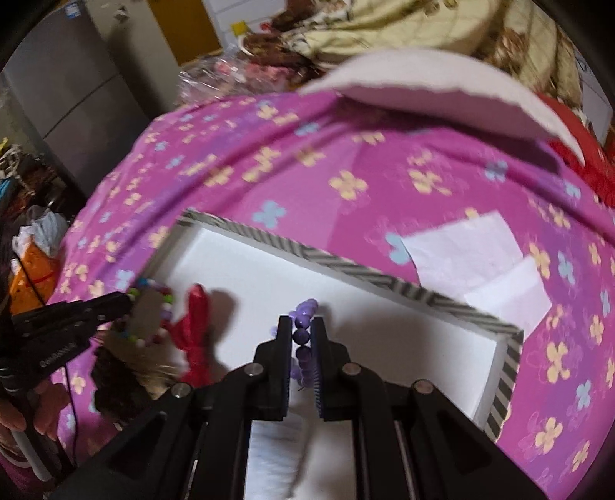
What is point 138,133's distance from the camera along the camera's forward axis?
0.985 m

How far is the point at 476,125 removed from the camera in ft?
0.710

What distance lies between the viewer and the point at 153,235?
0.951 ft

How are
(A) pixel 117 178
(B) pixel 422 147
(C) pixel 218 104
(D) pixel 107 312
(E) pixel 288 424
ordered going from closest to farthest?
(E) pixel 288 424 → (D) pixel 107 312 → (B) pixel 422 147 → (A) pixel 117 178 → (C) pixel 218 104

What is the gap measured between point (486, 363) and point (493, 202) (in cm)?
18.1

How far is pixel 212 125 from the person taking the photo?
17.31 inches

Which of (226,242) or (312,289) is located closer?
(312,289)

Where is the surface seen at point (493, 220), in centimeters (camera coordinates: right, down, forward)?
(21.1, -4.6, 18.3)

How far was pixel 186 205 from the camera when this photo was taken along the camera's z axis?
0.988 feet

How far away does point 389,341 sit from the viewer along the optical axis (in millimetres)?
159

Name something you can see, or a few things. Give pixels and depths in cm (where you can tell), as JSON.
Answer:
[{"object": "red satin bow", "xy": [196, 335], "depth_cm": 17.3}, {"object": "purple bead bracelet", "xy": [304, 312]}, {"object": "white foam lid", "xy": [442, 92], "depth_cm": 18.0}]

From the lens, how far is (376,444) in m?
0.041

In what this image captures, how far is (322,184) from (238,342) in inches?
7.43

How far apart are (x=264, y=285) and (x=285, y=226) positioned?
0.222ft

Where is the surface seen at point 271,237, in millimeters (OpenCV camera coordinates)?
(-21, -21, 191)

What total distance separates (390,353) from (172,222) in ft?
1.001

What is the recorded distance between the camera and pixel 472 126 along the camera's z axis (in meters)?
0.223

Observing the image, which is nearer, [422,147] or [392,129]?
[422,147]
